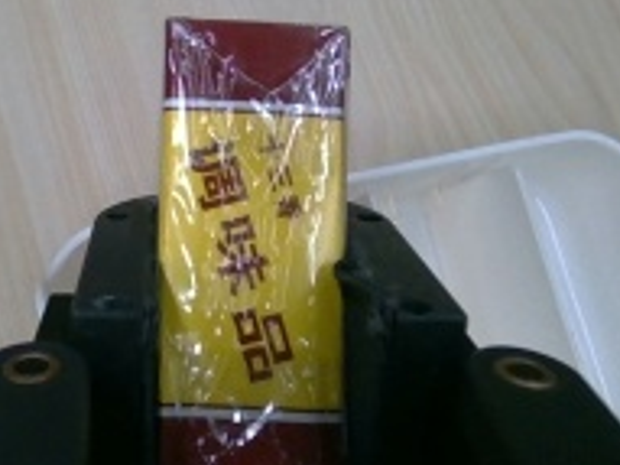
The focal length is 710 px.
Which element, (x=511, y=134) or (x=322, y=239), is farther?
(x=511, y=134)

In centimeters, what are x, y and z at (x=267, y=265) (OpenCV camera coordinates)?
(-0.6, 0.4, 8.9)

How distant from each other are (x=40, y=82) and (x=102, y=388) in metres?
0.231

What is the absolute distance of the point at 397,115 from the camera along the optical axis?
0.324 metres

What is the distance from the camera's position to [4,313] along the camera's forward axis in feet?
0.829

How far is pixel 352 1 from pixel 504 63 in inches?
3.03

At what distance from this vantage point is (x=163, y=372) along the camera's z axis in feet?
0.280

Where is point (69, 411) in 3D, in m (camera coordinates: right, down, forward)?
(-0.022, 0.016, 0.062)

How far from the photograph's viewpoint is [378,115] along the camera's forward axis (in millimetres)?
321

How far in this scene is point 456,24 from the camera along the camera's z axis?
0.343 metres

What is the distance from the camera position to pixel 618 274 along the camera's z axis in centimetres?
31.6

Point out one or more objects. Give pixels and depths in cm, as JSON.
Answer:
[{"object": "small yellow-and-maroon packet", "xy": [254, 252], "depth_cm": 8.9}]

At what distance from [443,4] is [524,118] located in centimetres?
6.4

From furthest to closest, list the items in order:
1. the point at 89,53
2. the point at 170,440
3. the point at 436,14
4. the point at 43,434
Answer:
the point at 436,14 > the point at 89,53 > the point at 170,440 > the point at 43,434

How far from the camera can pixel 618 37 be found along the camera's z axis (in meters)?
0.372

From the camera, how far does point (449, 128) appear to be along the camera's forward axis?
33.2 cm

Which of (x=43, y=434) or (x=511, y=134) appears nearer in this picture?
(x=43, y=434)

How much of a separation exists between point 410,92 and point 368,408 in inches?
10.36
